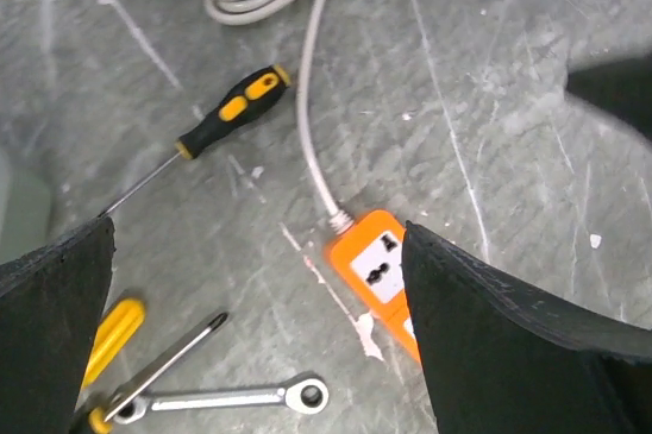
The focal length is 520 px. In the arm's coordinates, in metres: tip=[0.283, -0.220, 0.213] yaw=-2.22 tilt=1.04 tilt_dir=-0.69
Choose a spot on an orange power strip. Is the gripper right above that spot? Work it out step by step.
Orange power strip: pixel (364, 251)
Where the gripper would land: (245, 241)
Offset right in the image ≈ 0.073 m
Offset up in the image ≈ -0.006 m
Image right, in the arm's axes = (cos(yaw), sin(yaw)) = (cos(-2.22), sin(-2.22)) = (-0.605, -0.797)
Image up, in the arm's axes = (-sin(yaw), cos(yaw)) = (0.797, -0.605)
Move = offset right × image right + offset up × image up = 0.073 × (-0.605, -0.797) + (-0.006) × (0.797, -0.605) = (-0.049, -0.055) m
Goal = tip + move = (0.283, -0.220) + (-0.049, -0.055) = (0.234, -0.275) m
Length of the move = √((-0.049)² + (-0.055)²) = 0.074 m
Lined up (within 0.02 m)? 0.074 ≥ 0.02, so no
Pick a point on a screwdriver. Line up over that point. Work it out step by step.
Screwdriver: pixel (255, 93)
Where the gripper would land: (245, 241)
Offset right in the image ≈ 0.004 m
Offset up in the image ≈ 0.094 m
Image right, in the arm's axes = (cos(yaw), sin(yaw)) = (cos(-2.22), sin(-2.22)) = (-0.605, -0.797)
Image up, in the arm's axes = (-sin(yaw), cos(yaw)) = (0.797, -0.605)
Move = offset right × image right + offset up × image up = 0.004 × (-0.605, -0.797) + 0.094 × (0.797, -0.605) = (0.072, -0.060) m
Goal = tip + move = (0.283, -0.220) + (0.072, -0.060) = (0.355, -0.280) m
Length of the move = √(0.072² + (-0.060)²) = 0.094 m
Lined up to begin with (within 0.02 m)? 0.094 ≥ 0.02, so no
